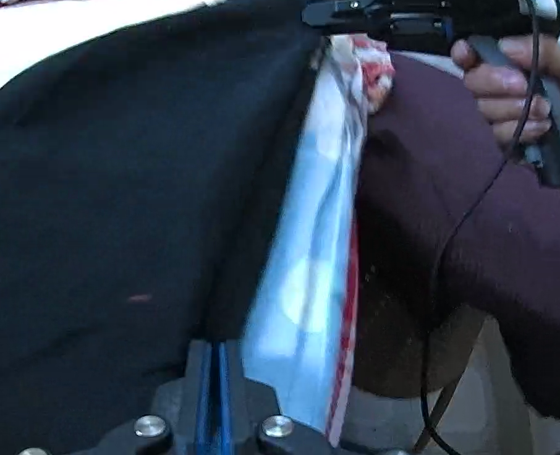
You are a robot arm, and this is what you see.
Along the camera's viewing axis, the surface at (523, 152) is 21 centimetres out.
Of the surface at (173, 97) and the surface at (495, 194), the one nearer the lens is the surface at (173, 97).
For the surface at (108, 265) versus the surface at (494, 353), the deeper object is the surface at (494, 353).
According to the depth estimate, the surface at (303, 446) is 7 centimetres from the camera.
